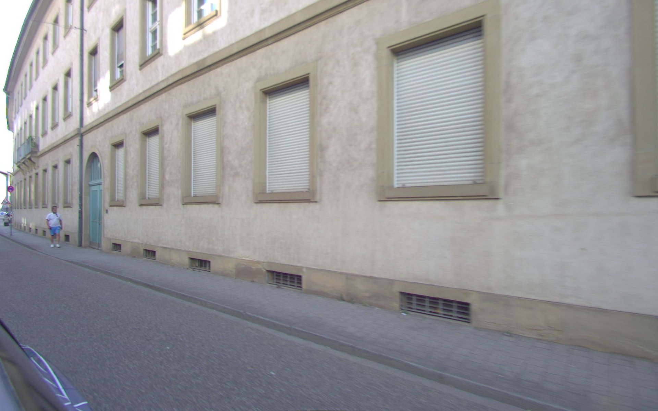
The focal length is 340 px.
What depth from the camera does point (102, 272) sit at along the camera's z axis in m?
8.77

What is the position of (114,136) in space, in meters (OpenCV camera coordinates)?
(-7.48, -2.38, 12.24)

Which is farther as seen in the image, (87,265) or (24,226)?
(24,226)

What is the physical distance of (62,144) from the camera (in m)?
17.0

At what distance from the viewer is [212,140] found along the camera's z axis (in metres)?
8.23

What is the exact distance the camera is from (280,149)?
6.76 meters

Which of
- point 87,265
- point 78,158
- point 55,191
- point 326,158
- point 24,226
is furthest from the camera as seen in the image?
point 24,226

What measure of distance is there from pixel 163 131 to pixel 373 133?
6.81m

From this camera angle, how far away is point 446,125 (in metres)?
4.70

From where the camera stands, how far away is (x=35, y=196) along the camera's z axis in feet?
74.0

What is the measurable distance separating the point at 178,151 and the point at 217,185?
1970 millimetres

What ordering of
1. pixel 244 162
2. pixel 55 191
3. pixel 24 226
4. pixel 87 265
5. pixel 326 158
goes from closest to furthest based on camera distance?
pixel 326 158
pixel 244 162
pixel 87 265
pixel 55 191
pixel 24 226

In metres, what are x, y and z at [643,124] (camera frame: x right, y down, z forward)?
(3.06, -0.75, 3.28)

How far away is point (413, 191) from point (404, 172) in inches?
16.6

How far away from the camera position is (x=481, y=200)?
4.28 meters

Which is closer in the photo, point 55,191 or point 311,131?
point 311,131

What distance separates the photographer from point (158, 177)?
9.86 m

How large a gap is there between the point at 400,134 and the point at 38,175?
26686 millimetres

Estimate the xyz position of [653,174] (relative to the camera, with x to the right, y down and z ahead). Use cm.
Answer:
(313, -28, 325)

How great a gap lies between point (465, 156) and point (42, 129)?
25.1 metres

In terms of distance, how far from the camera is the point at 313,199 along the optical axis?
5978mm

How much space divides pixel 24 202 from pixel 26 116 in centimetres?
642

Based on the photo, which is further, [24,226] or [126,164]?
[24,226]
